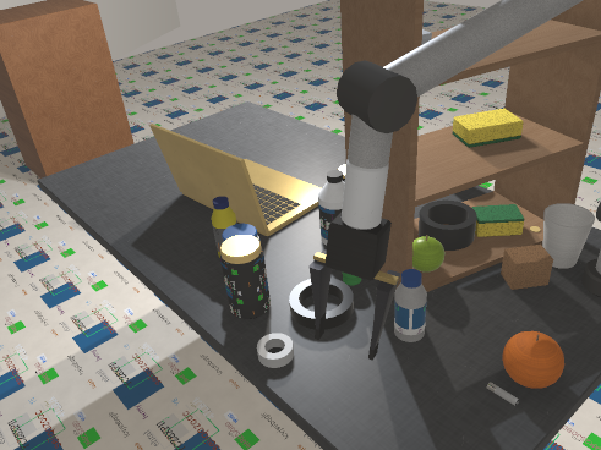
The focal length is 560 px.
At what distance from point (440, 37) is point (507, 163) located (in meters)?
0.427

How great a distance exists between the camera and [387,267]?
98.1 centimetres

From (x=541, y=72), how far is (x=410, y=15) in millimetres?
418

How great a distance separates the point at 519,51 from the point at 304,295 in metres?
0.515

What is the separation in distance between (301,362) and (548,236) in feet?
1.606

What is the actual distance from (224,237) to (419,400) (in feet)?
1.391

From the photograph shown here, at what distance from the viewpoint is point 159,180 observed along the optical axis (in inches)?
55.75

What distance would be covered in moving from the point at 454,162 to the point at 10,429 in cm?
156.6

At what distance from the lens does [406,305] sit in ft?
2.751

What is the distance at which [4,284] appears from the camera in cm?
233.9

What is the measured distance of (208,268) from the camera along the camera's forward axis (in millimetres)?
1083

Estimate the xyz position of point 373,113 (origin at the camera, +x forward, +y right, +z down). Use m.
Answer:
(0.536, 0.070, -0.107)

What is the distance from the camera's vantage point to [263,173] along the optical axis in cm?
137.8

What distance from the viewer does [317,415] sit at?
2.541 feet

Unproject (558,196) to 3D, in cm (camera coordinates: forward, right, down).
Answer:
(105.9, 48.7, -5.4)

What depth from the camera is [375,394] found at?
79.8 cm

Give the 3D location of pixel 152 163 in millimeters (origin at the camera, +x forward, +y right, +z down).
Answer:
(1505, -402, -168)

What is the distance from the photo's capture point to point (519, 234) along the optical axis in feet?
3.522
